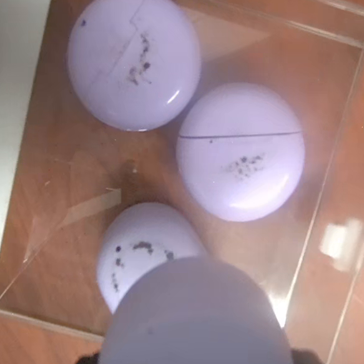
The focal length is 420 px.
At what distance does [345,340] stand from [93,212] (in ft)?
0.420

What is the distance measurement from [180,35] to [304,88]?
0.061 meters

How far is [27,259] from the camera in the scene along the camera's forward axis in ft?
0.650

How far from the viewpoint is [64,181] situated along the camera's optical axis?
0.189 meters

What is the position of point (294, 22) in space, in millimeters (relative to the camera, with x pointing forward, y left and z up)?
(170, -48, 64)

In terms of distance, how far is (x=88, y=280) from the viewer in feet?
0.654

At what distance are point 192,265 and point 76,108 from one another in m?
0.111

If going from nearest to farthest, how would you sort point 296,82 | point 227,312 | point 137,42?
point 227,312
point 137,42
point 296,82

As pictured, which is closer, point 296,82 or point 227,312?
point 227,312

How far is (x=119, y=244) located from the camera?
6.38 inches

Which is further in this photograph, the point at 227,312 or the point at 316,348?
the point at 316,348

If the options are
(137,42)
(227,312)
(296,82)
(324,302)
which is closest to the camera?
(227,312)

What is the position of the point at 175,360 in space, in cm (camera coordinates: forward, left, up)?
(7.6, 0.1, -2.8)

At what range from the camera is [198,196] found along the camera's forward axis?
0.529ft

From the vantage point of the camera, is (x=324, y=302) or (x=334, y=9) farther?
(x=324, y=302)

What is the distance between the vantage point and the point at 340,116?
0.178 m

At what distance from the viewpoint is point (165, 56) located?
5.92 inches

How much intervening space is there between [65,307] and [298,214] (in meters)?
0.113

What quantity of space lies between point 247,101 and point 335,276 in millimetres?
91

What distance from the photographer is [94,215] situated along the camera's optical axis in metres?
0.192

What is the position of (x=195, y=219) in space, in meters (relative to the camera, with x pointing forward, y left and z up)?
(0.190, -0.006, -0.015)

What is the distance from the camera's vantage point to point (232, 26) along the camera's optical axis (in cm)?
17.1
